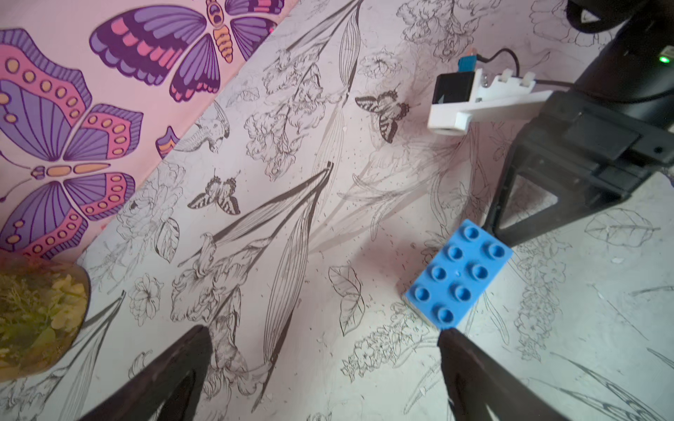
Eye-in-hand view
In the pointing direction, the distance still to close between the jaws and the long blue plastic brick located at (443, 294) is 0.046 m.
Relative to the end effector, the long blue plastic brick located at (443, 294) falls on the right.
